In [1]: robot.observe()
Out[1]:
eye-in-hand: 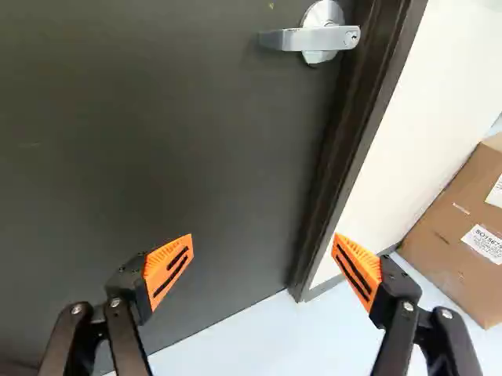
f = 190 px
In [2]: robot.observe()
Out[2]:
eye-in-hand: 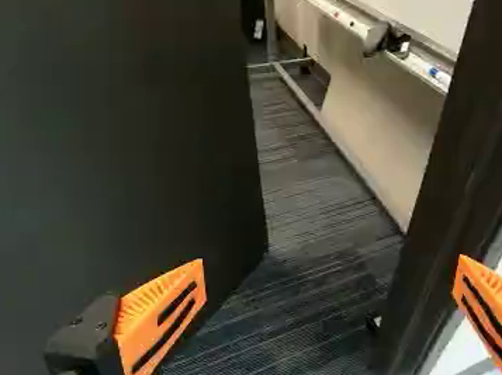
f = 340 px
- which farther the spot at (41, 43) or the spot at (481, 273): the spot at (41, 43)
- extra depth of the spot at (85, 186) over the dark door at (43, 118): 10.2 cm
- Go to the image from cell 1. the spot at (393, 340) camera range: 8.7 cm
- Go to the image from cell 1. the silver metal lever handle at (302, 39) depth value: 23.7 cm
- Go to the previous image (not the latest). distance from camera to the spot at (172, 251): 15.4 cm
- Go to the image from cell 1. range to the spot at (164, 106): 28.5 cm
